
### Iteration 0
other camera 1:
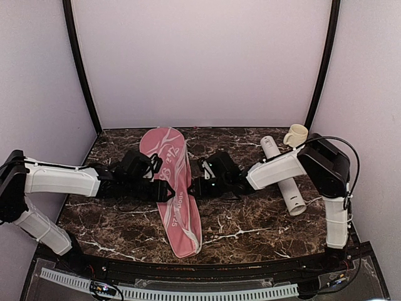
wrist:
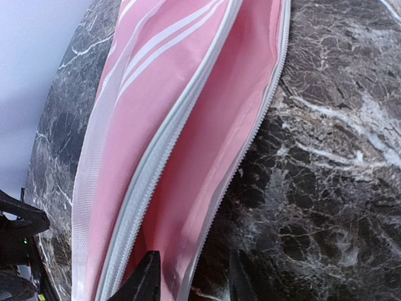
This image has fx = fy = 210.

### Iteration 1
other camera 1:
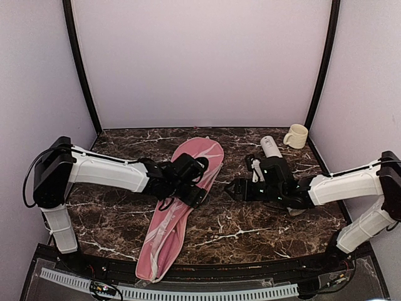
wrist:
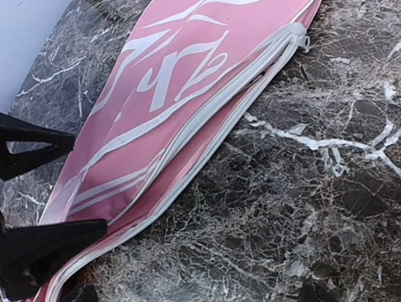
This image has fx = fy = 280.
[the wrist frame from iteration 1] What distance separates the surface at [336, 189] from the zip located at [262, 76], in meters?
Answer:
about 0.102 meters
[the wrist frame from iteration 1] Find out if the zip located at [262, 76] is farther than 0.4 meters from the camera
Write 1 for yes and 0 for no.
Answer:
0
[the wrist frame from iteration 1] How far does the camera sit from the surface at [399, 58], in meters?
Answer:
about 0.169 meters
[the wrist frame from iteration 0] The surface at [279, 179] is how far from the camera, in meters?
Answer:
about 0.101 meters
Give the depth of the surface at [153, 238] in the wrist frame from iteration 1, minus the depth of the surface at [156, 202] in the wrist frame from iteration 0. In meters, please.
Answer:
0.115 meters
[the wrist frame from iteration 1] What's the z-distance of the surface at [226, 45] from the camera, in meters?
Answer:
about 0.226 meters
